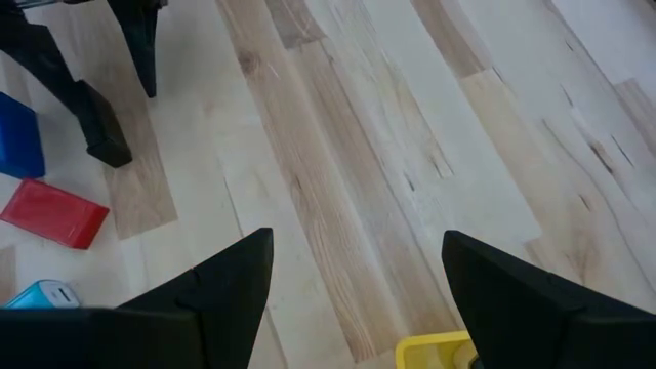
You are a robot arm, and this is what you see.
**Tell me the distance from the camera to the red bar seen at column 46, row 210. In centimeters, please. Leave out the unit.**
24.2

**From the jaws, how far left or right is the red bar seen at column 46, row 210 (centimeters)? Leave out the unit. Count right as positive.**
-21.7

